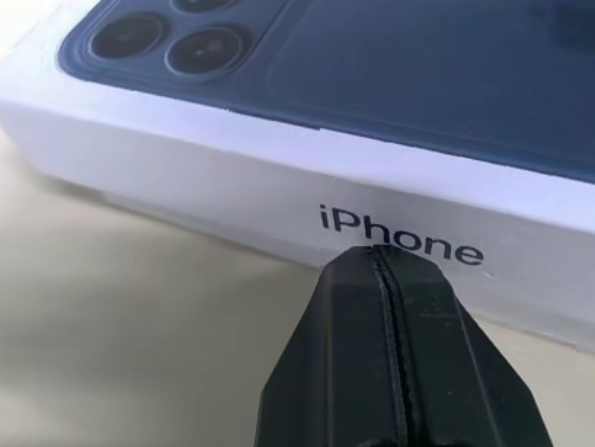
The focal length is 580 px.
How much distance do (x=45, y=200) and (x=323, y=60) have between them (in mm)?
78

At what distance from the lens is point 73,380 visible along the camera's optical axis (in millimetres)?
112

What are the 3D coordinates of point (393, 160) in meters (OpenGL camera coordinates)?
(0.015, 0.010, -0.087)

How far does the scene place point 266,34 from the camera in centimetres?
11.0

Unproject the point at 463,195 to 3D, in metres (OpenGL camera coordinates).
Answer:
(0.024, 0.004, -0.081)

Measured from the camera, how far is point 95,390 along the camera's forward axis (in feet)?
0.362

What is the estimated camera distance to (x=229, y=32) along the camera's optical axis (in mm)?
111

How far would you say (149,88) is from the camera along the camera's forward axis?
104 millimetres

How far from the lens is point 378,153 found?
3.46 inches

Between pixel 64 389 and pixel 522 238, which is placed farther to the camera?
pixel 64 389

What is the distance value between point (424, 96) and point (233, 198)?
0.124 feet

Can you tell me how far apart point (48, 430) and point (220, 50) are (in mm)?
77

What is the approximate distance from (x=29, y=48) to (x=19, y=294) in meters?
0.051

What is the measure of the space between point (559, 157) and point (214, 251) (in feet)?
0.241

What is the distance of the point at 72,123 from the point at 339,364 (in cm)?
7.1

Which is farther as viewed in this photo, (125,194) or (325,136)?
(125,194)

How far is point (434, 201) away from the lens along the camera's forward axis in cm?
8.3

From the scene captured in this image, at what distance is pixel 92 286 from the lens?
0.124 m

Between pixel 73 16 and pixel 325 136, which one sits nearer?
pixel 325 136

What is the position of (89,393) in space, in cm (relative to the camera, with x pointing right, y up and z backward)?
(-3.9, -3.2, -11.0)

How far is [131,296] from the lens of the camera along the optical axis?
12.2cm
